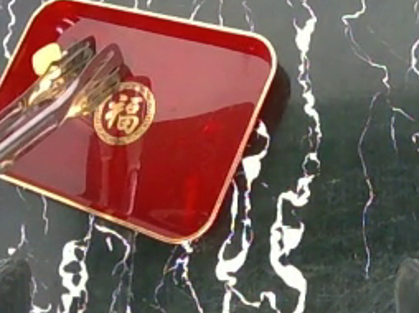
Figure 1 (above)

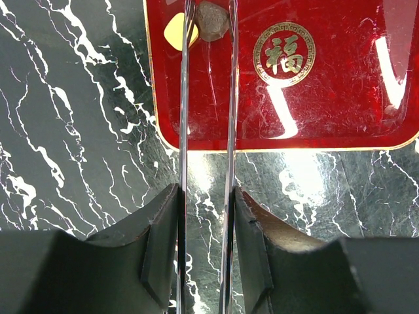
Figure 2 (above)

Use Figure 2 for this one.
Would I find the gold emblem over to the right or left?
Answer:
Right.
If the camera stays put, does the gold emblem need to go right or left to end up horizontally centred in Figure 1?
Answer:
Right.
